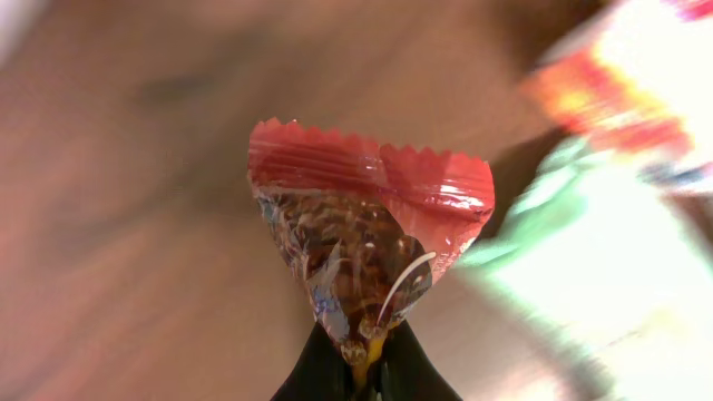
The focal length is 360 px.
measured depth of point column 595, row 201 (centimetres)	16.4
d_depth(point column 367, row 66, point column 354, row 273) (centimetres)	9.7
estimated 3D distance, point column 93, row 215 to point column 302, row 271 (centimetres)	14.2
